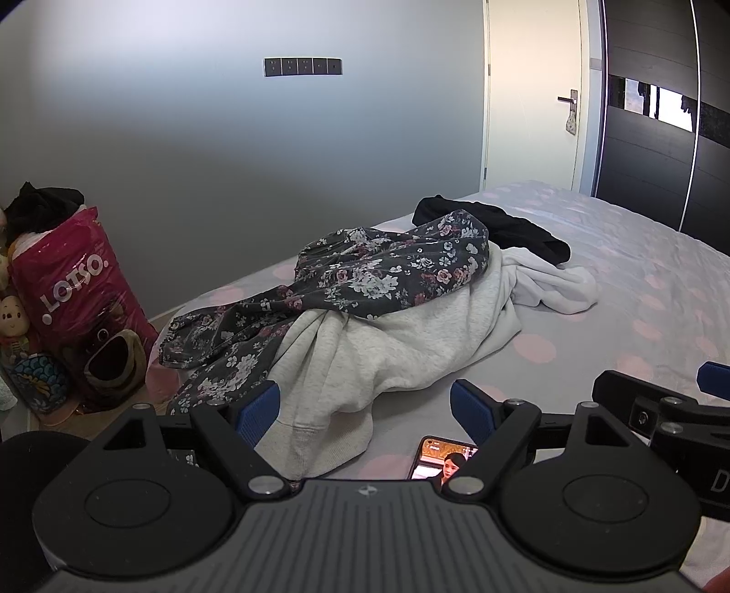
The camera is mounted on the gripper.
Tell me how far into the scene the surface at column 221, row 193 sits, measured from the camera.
133.2 centimetres
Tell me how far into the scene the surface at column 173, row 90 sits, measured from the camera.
97.9 centimetres
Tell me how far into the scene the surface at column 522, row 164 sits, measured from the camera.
238.7 centimetres
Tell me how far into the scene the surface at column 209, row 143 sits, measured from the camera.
119.3 centimetres
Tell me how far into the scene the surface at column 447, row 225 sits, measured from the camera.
58.7 centimetres
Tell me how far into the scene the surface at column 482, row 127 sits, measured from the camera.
242.3 centimetres
